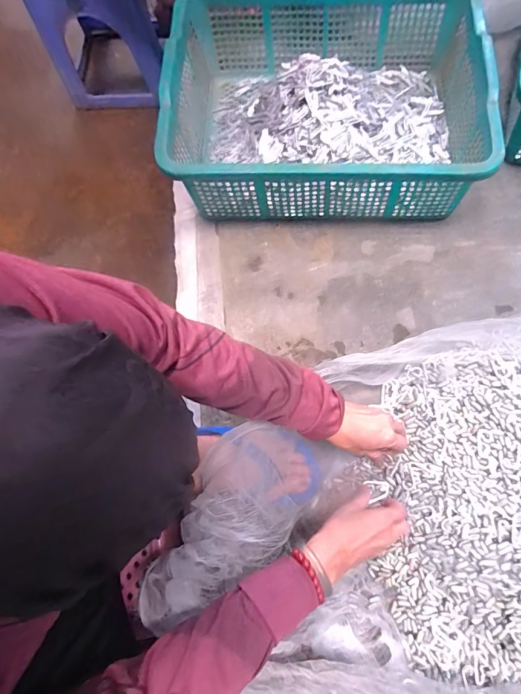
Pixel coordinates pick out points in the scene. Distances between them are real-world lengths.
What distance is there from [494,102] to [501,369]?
1.261 ft

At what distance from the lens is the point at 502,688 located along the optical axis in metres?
0.338

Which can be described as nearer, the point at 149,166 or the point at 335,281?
the point at 335,281

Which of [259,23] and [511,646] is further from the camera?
[259,23]

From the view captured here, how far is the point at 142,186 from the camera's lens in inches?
37.10

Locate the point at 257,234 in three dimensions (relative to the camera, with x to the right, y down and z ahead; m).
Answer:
(0.003, -0.179, 0.665)

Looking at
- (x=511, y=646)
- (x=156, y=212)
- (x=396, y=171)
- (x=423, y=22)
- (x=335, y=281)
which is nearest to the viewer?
(x=511, y=646)

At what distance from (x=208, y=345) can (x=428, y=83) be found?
2.356ft

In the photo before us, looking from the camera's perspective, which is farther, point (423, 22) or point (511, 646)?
point (423, 22)

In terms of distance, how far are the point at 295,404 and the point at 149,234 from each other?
62.7 cm

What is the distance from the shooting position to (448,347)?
1.544 feet

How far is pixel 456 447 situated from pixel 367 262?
1.074 ft

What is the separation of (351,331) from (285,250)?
0.586ft

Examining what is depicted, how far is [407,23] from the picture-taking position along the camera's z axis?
711mm

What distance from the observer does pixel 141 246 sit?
2.874ft

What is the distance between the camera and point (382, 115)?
0.679 meters

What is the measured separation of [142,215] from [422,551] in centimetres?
85.8

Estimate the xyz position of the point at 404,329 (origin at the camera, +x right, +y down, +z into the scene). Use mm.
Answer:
(229, -22, 569)

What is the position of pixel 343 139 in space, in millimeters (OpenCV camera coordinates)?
(139, -320, 639)

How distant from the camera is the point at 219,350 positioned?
0.375m

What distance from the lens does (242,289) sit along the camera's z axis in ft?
2.061

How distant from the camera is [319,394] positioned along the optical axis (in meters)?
0.419

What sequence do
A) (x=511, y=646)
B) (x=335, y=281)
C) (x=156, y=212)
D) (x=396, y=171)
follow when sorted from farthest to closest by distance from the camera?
(x=156, y=212)
(x=335, y=281)
(x=396, y=171)
(x=511, y=646)
